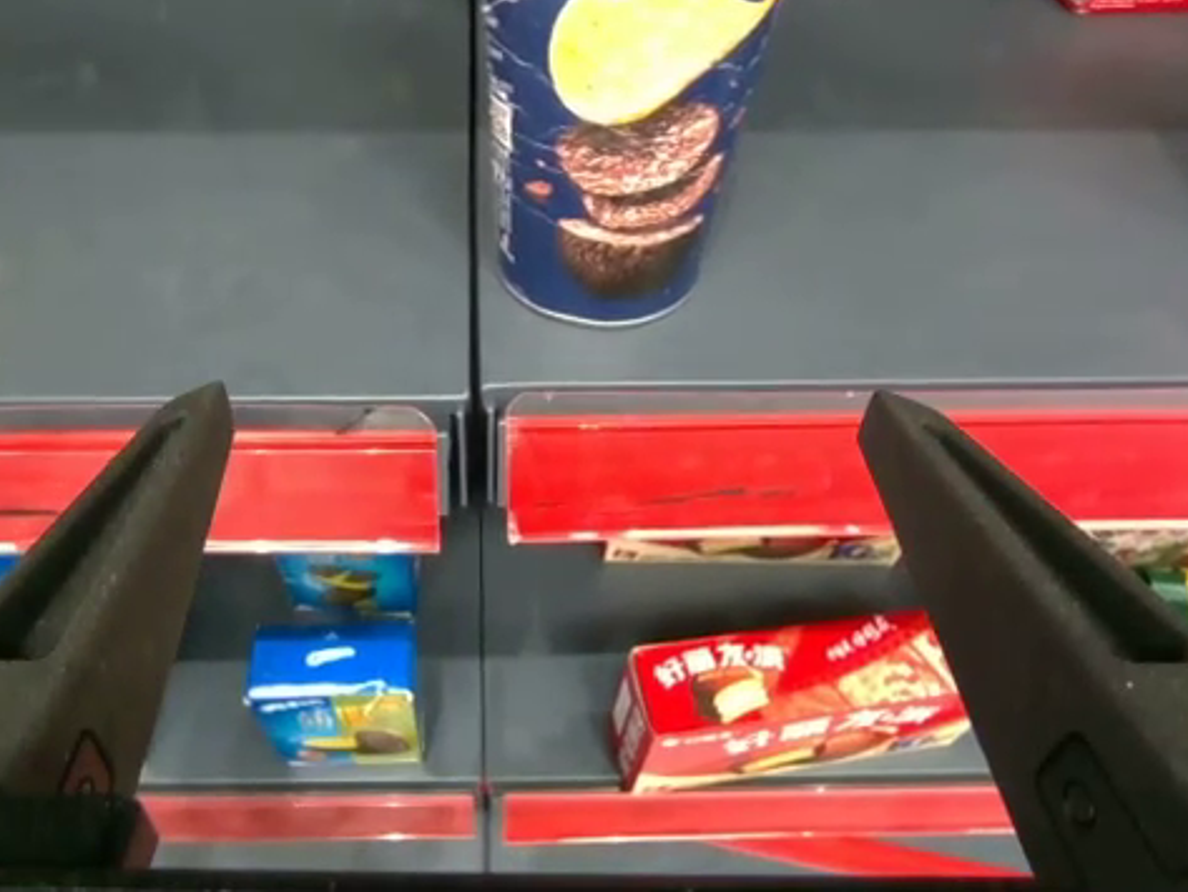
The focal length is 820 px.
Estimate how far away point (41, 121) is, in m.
0.332
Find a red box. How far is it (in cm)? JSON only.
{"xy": [762, 702], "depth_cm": 49.9}
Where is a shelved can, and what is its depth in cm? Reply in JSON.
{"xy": [624, 64], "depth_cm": 20.5}
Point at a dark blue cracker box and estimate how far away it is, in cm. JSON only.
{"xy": [332, 682], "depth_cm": 47.8}
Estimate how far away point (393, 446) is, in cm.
24.5
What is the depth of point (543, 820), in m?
0.577
